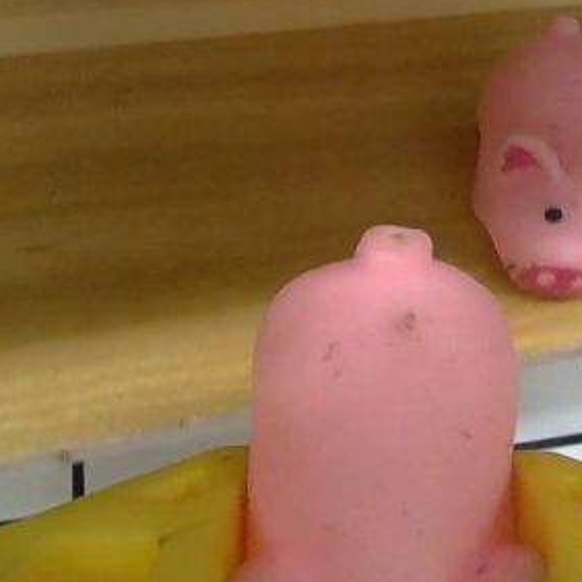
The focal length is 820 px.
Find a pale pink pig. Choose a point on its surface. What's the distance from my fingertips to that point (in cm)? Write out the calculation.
Where the fingertips would meet: at (383, 490), depth ≈ 9.4 cm
Pale pink pig: at (382, 405), depth ≈ 8.1 cm
Forward = object depth − fingertip depth = 8.1 − 9.4 = -1.3 cm
Right of the fingertips ≈ 0.0 cm
Down from the fingertips ≈ -1.3 cm
Distance = √(forward² + right² + down²) = √((-1.3)² + 0.0² + (-1.3)²) = 1.8 cm
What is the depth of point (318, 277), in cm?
9.0
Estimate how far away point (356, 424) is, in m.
0.081
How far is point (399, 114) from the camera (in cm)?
16.8
